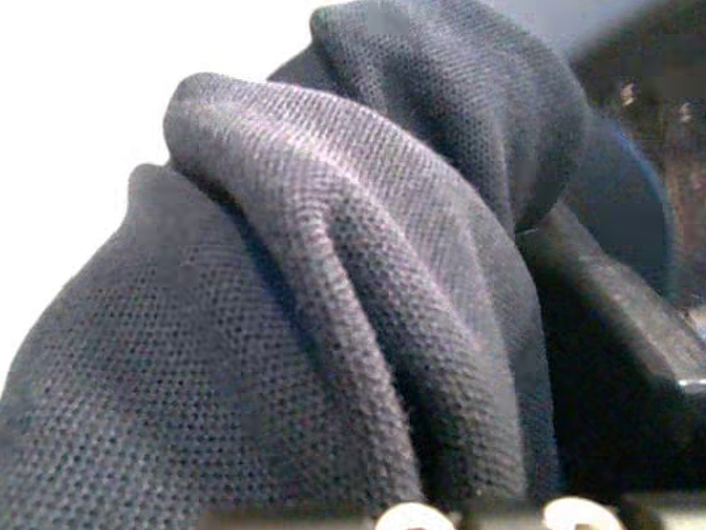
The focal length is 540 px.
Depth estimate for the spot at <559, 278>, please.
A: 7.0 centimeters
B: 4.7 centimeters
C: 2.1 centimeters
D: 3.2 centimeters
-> A
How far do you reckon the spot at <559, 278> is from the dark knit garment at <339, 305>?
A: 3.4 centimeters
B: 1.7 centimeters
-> A
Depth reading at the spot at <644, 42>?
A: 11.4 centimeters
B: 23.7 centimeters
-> B
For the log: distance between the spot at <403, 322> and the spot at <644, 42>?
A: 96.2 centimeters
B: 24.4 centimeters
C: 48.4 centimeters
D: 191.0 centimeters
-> B
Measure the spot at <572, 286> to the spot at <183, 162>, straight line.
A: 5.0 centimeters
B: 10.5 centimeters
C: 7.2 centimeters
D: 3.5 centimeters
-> A
